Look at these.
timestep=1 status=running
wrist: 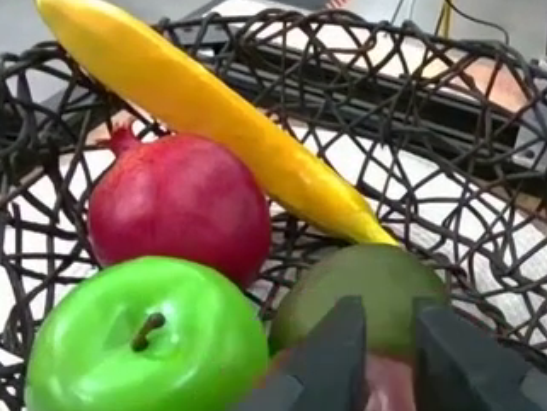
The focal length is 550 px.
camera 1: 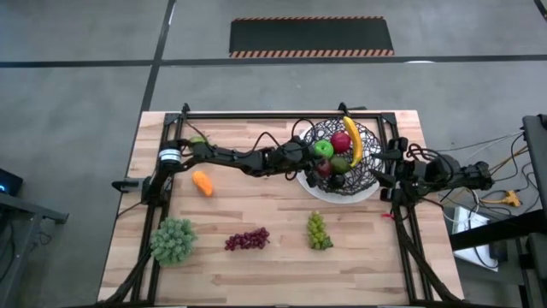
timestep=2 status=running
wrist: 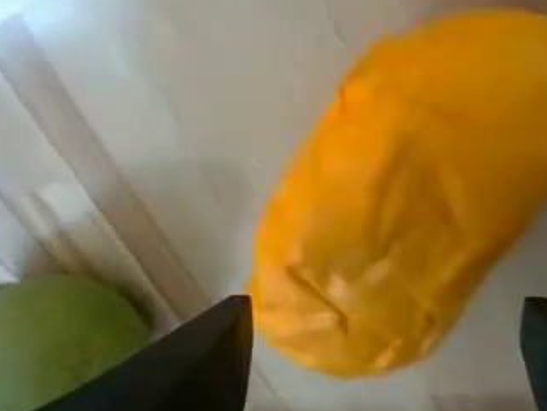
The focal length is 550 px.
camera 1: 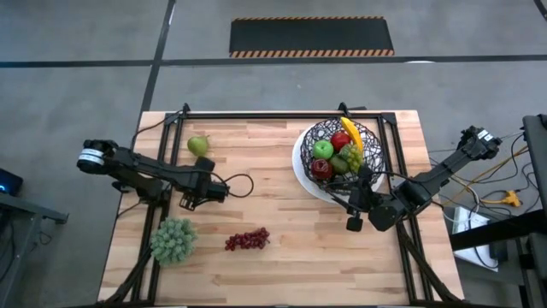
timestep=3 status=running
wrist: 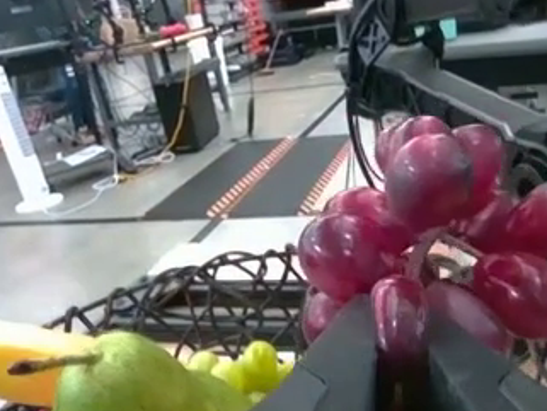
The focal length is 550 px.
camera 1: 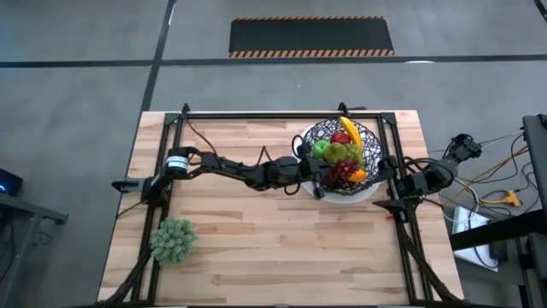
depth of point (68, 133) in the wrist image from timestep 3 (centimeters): 413.5
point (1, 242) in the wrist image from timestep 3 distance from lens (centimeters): 323.3
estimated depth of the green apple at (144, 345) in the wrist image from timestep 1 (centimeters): 17.8
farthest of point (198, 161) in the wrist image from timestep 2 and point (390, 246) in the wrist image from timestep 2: point (198, 161) in the wrist image from timestep 2
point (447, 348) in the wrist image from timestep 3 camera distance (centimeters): 7.7
